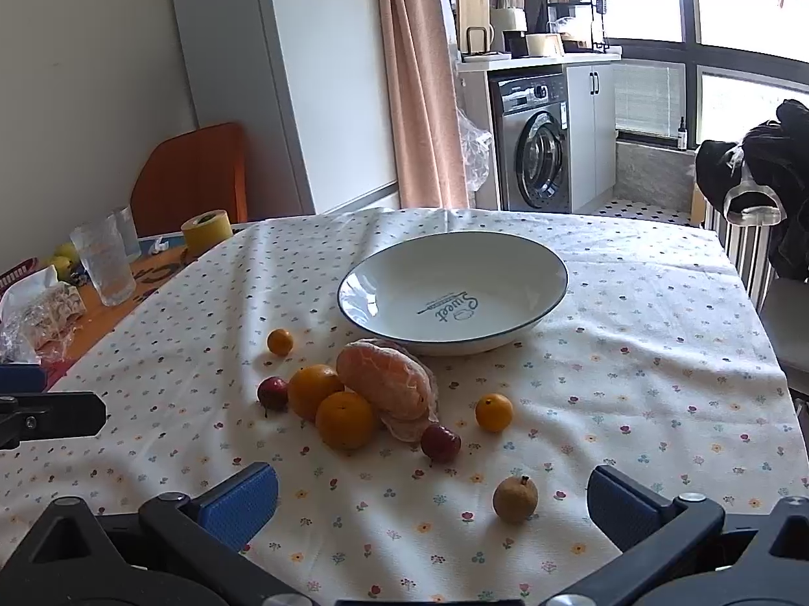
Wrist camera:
depth reading for the white bowl: 0.482 metres.
breadth of the small tan fruit located at x=515, y=498: 0.025 metres.
farthest of the big peeled citrus and the counter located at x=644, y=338: The counter.
far object the white cloth vs the dark red fruit located at x=274, y=393: The white cloth.
